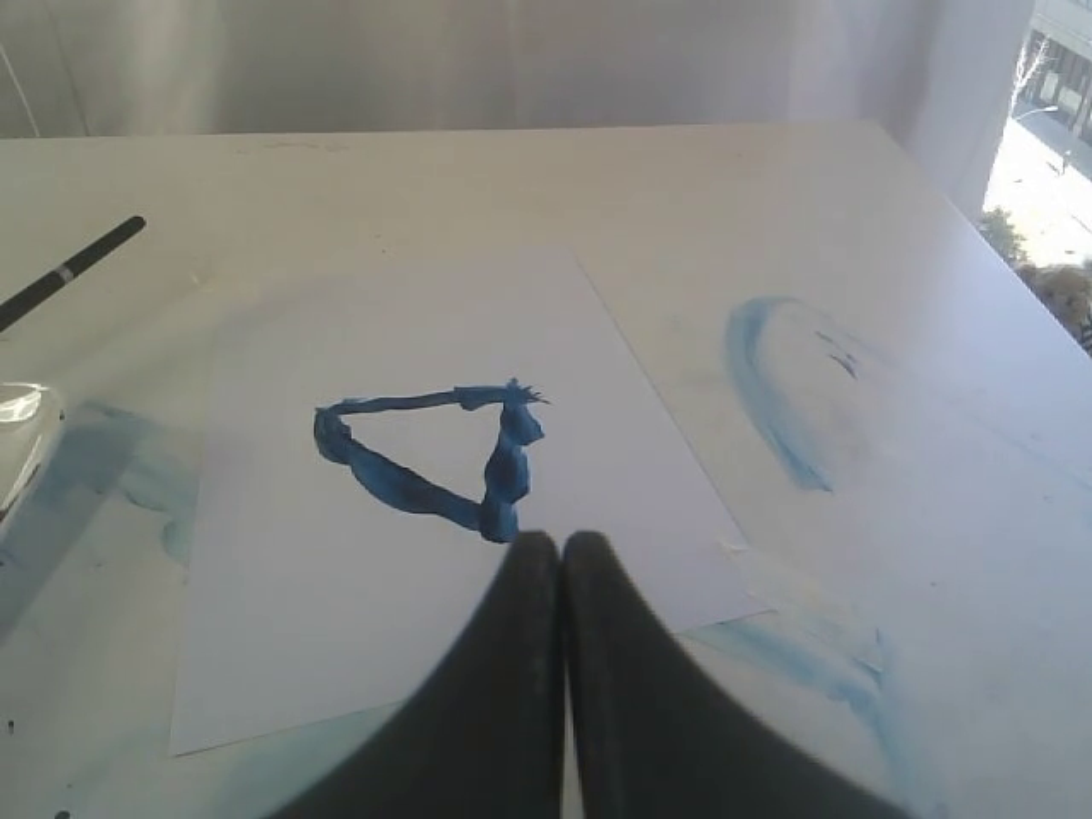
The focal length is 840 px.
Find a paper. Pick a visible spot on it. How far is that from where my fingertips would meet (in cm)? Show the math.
Where the fingertips would meet: at (555, 608), depth ≈ 12.0 cm
Paper: at (331, 596), depth ≈ 30.9 cm
Ahead = object depth − fingertip depth = 30.9 − 12.0 = 18.9 cm
Right of the fingertips ≈ -7.9 cm
Down from the fingertips ≈ 4.8 cm
Distance = √(ahead² + right² + down²) = √(18.9² + (-7.9)² + 4.8²) = 21.0 cm
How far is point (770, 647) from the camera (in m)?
0.291
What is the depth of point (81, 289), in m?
0.493
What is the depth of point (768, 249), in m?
0.520
